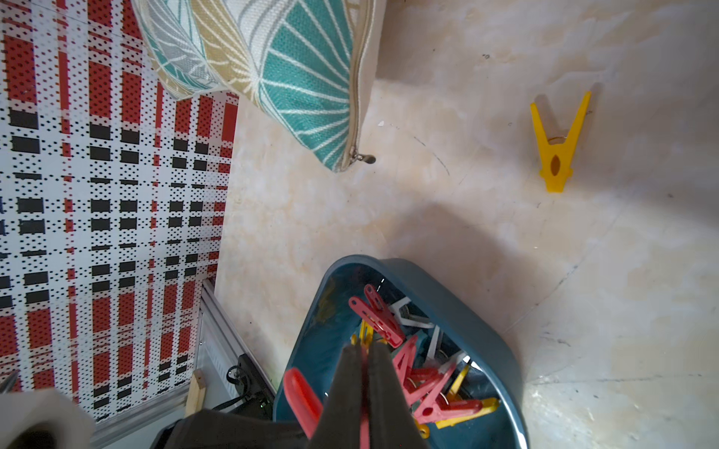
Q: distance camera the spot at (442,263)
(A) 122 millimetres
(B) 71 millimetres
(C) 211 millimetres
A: (C) 211 millimetres
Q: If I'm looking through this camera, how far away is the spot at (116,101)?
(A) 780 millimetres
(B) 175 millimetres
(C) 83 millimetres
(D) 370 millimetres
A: (D) 370 millimetres
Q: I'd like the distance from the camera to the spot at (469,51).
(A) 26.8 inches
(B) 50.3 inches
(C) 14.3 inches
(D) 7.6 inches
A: (D) 7.6 inches
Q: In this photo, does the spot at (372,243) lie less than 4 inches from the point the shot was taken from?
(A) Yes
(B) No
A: (B) No
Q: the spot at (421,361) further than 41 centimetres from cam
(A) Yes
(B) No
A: (B) No
